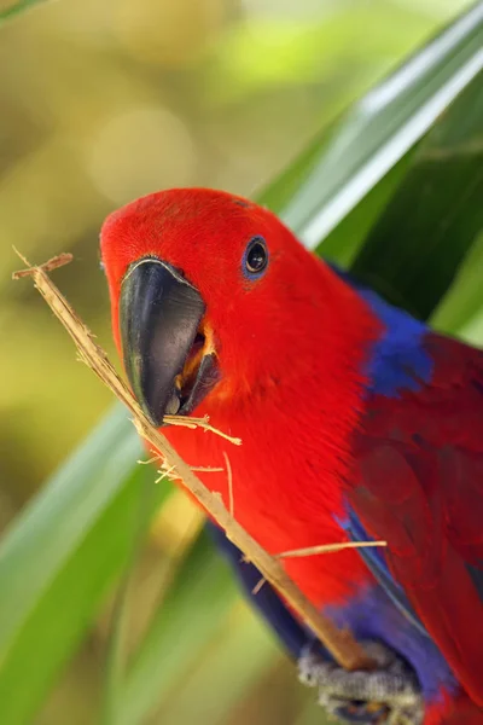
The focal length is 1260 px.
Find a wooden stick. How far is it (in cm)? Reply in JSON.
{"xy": [191, 481], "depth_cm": 30.3}
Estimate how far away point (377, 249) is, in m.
0.402
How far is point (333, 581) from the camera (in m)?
0.398
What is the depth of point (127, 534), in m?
0.389
